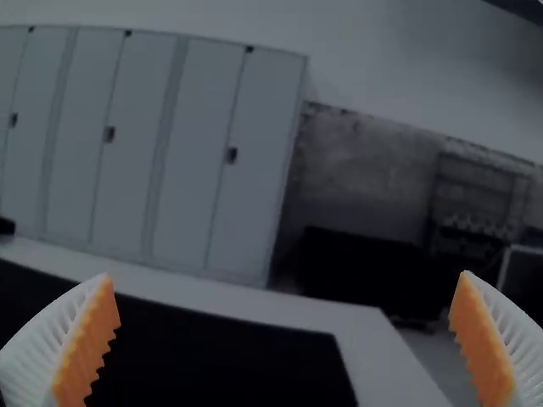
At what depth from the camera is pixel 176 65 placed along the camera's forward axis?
2903 mm

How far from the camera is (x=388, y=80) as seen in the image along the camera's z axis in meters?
3.176

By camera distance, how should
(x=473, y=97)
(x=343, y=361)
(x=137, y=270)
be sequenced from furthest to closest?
(x=473, y=97), (x=137, y=270), (x=343, y=361)

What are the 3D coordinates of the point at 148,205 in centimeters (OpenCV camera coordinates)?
(-89.1, -4.6, 315.4)

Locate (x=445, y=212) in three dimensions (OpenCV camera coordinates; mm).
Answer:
(1362, 1, 3620)

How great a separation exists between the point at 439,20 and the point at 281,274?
2378 millimetres

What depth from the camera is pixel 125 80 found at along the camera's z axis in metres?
2.886

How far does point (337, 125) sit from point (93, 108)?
6.002 feet

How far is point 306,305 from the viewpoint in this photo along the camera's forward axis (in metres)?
1.119

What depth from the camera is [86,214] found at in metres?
3.018

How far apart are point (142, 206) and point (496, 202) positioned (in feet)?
9.198

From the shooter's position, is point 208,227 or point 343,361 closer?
point 343,361

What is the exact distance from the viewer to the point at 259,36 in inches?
119.96

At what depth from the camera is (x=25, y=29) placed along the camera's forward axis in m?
2.538

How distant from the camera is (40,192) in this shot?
2866 millimetres

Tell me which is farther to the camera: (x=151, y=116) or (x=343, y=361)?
(x=151, y=116)

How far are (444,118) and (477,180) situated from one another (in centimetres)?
64.4

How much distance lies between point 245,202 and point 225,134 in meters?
0.490

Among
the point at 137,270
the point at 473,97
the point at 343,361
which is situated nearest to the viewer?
the point at 343,361

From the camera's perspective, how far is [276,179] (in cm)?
319.5

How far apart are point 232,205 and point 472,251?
205.3 centimetres

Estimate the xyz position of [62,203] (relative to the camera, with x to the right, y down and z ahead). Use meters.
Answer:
(-1.508, -0.058, 2.973)
